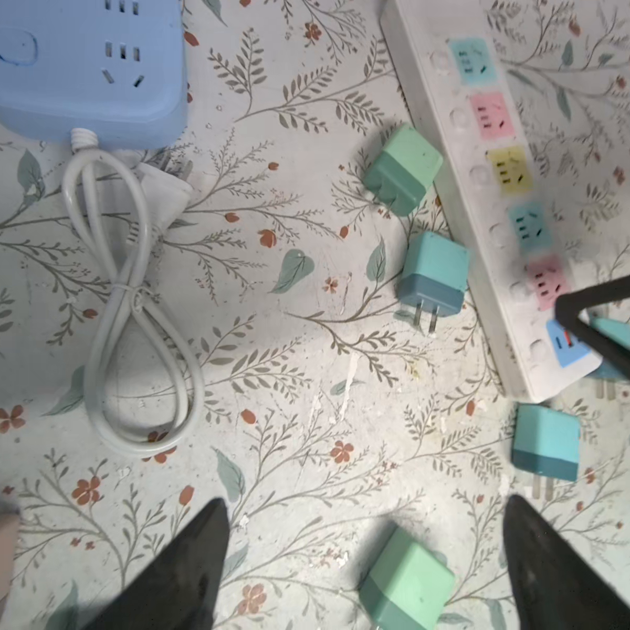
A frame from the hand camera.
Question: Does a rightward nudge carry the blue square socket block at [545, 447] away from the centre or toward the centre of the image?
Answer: away from the centre

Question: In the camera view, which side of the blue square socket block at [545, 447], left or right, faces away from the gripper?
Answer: right

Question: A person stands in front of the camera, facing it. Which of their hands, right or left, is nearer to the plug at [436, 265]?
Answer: left

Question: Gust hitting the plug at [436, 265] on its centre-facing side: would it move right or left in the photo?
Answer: right

